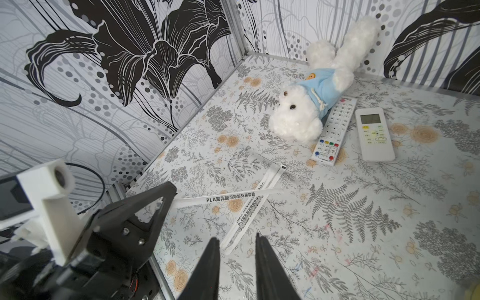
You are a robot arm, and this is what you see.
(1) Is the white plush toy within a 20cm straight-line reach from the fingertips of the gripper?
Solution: no
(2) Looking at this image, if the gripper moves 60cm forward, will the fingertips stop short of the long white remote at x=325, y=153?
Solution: no
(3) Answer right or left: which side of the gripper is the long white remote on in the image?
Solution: right
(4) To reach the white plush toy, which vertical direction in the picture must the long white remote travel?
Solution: up
